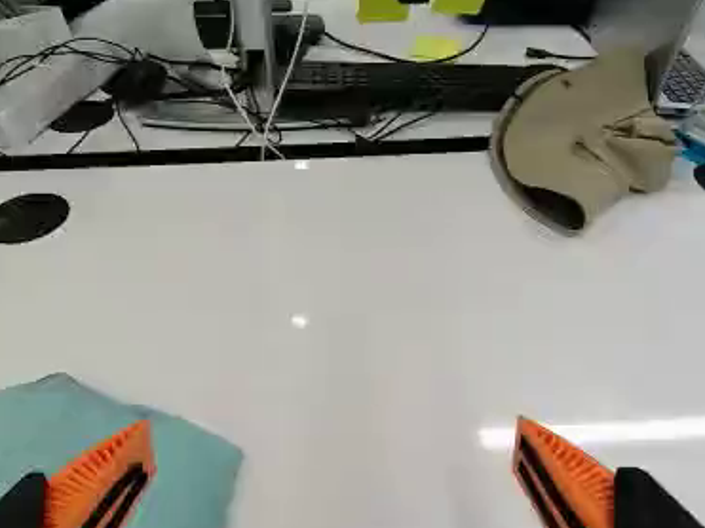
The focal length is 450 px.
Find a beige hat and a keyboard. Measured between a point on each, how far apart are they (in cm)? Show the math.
Beige hat: at (582, 141), depth ≈ 53.5 cm
Keyboard: at (320, 86), depth ≈ 61.5 cm
Offset across the image ≈ 33.1 cm
Depth offset = 61.5 - 53.5 = 8.0 cm
Total distance = √(offset across the image² + depth offset²) = √(33.1² + 8.0²) = 34.1 cm
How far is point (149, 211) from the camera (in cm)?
50.3
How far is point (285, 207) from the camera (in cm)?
50.9
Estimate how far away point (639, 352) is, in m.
0.384
